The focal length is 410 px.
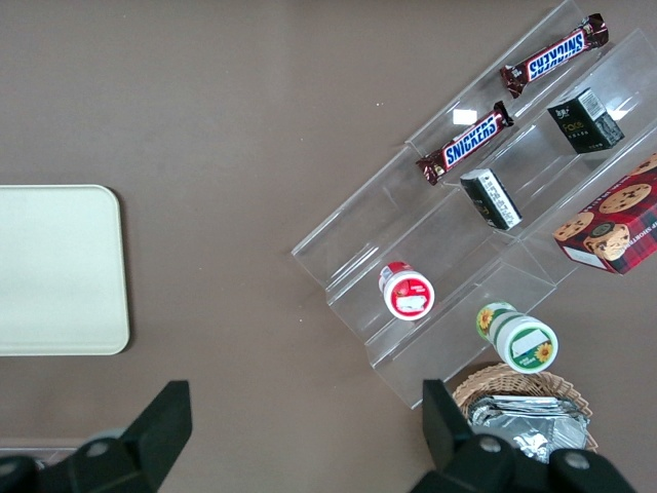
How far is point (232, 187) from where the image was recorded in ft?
1.938

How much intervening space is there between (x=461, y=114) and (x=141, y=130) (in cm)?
45.2

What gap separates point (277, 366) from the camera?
0.629m

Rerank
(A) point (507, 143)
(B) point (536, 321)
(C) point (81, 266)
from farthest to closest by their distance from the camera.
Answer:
(C) point (81, 266), (A) point (507, 143), (B) point (536, 321)

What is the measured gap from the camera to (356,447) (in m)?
0.646

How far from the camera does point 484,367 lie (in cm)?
62.9

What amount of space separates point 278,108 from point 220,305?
0.303 meters

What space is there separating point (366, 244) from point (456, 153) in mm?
179

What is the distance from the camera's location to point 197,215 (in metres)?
0.597

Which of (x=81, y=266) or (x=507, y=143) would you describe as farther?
(x=81, y=266)

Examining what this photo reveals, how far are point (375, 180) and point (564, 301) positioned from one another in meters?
0.334

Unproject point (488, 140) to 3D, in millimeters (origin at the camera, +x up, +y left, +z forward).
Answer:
(130, -193, 514)

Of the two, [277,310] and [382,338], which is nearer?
[382,338]

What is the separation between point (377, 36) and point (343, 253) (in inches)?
11.98

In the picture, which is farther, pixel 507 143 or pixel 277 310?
pixel 277 310

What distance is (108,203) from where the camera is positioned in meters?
0.593

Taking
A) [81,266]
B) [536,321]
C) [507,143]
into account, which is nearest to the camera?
[536,321]

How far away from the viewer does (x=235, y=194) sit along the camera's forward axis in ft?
1.943

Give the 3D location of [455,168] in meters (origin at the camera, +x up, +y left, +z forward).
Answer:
(0.105, -0.169, 0.572)

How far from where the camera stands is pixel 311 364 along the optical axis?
62.7 cm

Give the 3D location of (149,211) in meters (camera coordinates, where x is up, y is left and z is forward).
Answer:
(0.047, 0.271, 0.597)

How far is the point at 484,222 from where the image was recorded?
0.588 m

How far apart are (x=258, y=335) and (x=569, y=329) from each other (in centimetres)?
46.8
